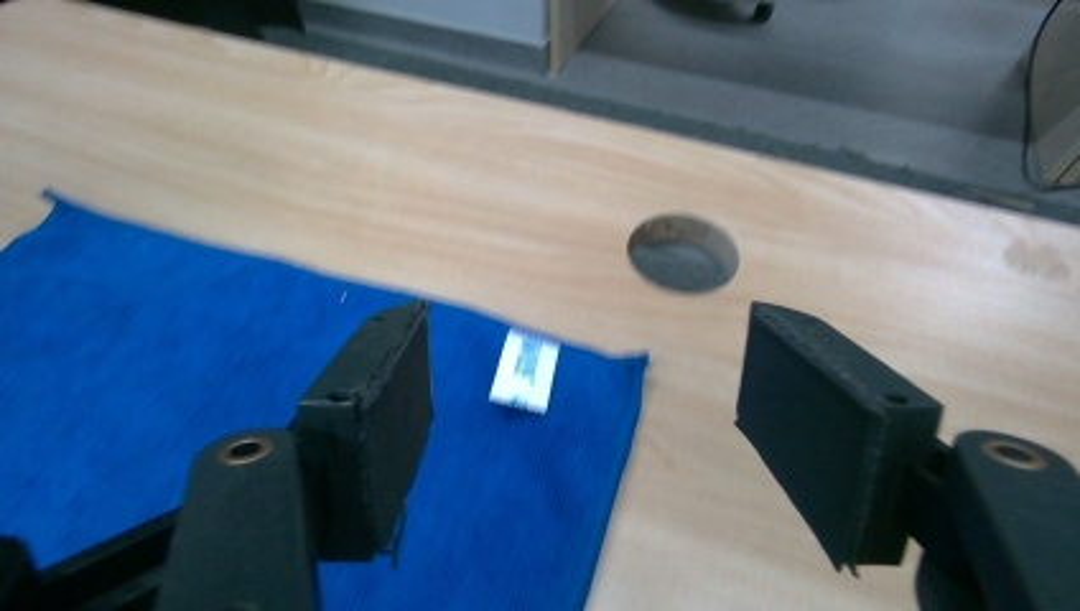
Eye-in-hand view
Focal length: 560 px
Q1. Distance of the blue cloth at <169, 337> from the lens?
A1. 22.5 centimeters

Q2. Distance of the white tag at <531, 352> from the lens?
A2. 20.9 centimeters

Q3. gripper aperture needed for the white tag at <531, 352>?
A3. 2.0 centimeters

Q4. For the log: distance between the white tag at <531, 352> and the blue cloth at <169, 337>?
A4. 14.9 centimeters

